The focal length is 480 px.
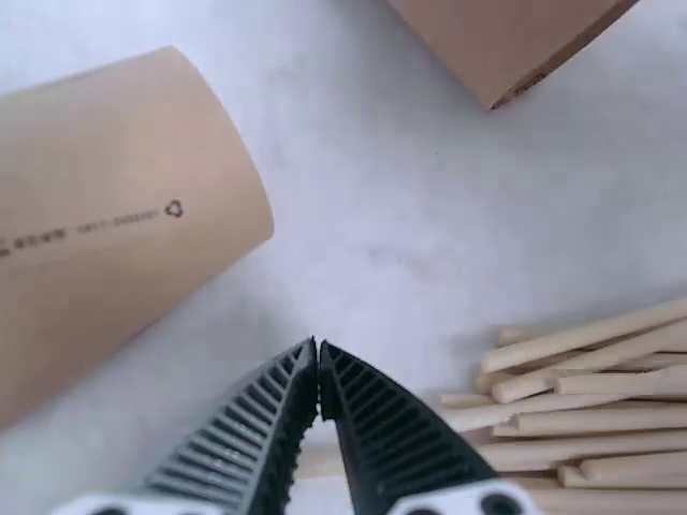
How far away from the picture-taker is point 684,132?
0.18 meters

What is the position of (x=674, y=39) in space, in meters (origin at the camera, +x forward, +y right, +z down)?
(0.186, 0.128, -0.085)

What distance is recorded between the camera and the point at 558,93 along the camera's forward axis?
0.18 m

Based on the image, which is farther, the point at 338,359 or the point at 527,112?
the point at 527,112

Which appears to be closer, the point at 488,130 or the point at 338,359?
the point at 338,359

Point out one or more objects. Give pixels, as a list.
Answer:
- cup (108,205)

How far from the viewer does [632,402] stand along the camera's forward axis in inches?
6.04

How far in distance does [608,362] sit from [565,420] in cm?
2.3

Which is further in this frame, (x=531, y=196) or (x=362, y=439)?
(x=531, y=196)

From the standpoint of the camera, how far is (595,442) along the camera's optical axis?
0.493 ft

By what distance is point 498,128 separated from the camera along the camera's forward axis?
178mm

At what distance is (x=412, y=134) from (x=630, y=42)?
0.303ft

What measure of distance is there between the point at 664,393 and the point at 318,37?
16.9 cm

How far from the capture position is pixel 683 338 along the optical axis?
0.15 meters

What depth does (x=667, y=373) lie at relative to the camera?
15.2 centimetres

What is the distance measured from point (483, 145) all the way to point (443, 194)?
0.02m

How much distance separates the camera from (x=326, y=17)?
184mm

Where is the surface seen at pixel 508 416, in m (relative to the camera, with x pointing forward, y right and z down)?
(0.148, 0.050, 0.048)
